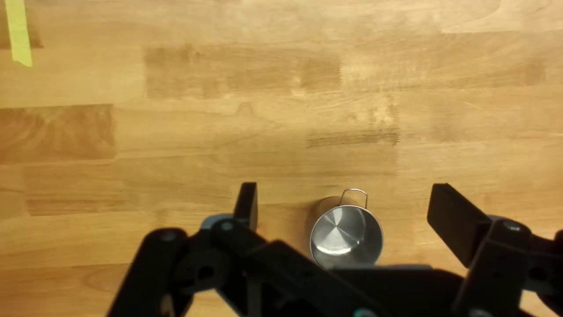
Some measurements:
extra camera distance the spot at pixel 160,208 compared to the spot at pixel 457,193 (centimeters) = 32.3
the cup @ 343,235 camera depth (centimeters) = 47.2
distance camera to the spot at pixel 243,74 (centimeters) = 44.8
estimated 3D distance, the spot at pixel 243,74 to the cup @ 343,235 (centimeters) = 27.2
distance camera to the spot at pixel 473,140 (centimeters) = 46.6
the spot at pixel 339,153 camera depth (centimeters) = 46.3
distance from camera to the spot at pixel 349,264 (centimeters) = 45.8
